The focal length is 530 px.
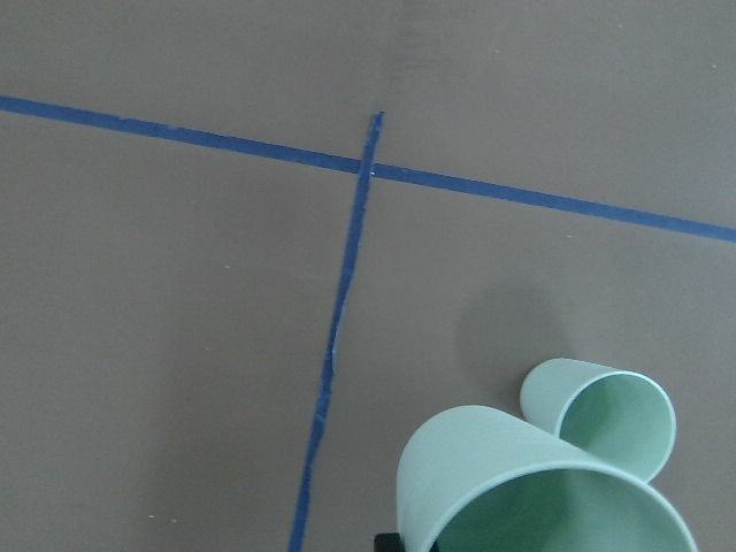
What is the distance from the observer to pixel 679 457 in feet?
1.338

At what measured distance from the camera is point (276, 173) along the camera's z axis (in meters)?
0.357

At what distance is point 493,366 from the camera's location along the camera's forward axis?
1.262 ft

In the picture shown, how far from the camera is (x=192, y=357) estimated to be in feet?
1.191

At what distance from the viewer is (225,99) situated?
350mm

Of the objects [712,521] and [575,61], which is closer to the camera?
[575,61]

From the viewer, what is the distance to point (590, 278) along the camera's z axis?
38.6 centimetres

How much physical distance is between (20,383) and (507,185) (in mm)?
355

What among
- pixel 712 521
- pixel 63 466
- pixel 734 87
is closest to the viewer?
pixel 63 466

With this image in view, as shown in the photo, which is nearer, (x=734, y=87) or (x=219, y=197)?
(x=219, y=197)

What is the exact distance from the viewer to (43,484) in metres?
0.361

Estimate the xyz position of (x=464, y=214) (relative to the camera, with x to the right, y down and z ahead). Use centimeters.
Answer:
(6.6, -4.5, 37.2)

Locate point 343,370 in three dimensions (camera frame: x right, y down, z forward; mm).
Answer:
(-18, 64, 373)

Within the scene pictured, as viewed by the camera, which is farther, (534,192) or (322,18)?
(534,192)

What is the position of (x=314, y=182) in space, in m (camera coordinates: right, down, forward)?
(-0.036, -0.065, 0.360)

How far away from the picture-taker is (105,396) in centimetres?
35.9

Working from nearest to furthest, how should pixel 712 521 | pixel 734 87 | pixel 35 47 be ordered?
1. pixel 35 47
2. pixel 734 87
3. pixel 712 521

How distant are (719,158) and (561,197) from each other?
0.123 meters

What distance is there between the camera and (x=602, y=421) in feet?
1.165

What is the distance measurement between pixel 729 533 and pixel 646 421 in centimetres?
17.5

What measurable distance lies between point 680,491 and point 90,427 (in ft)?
1.430

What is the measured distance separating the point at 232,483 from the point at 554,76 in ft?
1.182

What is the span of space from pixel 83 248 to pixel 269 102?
155 millimetres
